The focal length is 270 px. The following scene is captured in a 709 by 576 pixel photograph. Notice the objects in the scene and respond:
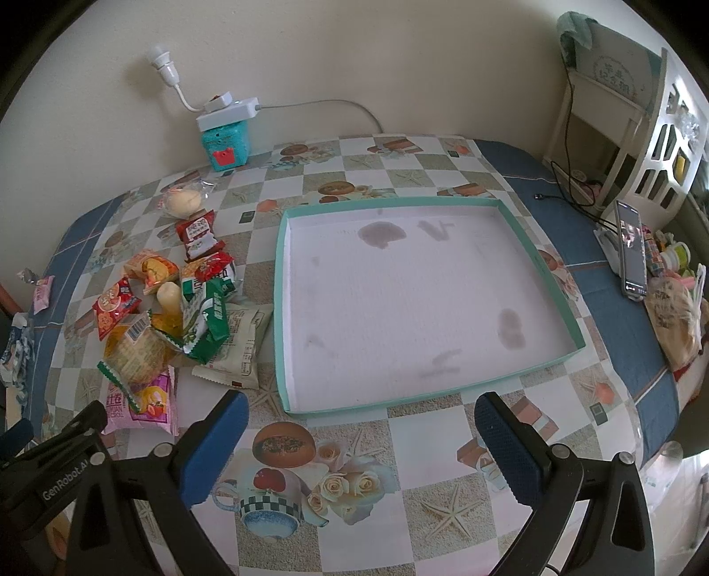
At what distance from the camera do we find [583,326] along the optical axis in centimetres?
25.2

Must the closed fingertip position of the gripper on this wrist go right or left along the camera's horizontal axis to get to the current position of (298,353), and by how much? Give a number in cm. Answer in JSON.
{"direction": "left", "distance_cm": 5.5}

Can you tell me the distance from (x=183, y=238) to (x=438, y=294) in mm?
320

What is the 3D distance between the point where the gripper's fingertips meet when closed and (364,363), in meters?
0.10

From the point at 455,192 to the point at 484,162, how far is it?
0.16 metres

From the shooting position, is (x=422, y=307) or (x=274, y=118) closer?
(x=422, y=307)

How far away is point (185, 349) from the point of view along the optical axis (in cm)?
19.8

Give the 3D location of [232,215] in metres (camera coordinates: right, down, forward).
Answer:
(-0.184, -0.141, 0.347)

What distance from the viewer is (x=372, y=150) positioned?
0.44 metres

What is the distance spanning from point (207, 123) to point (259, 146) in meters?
0.14

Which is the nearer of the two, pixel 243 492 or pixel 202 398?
pixel 243 492

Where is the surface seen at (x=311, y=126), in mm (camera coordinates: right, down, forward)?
(-97, -375, 451)

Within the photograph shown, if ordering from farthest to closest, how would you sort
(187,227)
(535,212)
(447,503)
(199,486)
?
(535,212) > (187,227) > (447,503) > (199,486)

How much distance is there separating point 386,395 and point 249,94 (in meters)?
0.55

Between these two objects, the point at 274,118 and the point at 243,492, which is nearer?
the point at 243,492

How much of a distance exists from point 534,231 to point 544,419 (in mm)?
273

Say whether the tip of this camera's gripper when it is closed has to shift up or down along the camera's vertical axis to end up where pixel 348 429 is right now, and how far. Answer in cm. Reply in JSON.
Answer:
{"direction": "down", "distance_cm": 5.7}

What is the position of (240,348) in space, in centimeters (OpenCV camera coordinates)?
(-10.4, 3.2, 22.2)

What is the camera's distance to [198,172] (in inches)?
17.16

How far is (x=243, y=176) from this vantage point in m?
0.41

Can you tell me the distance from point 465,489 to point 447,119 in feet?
2.11

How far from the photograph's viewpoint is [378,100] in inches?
16.60

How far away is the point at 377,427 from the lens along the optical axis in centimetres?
20.6

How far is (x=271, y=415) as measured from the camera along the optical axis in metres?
0.21

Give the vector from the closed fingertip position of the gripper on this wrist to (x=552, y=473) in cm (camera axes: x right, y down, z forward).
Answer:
(5.3, 0.9, -7.7)

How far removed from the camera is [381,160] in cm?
42.2

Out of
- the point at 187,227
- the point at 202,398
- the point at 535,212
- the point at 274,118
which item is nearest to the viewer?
the point at 202,398
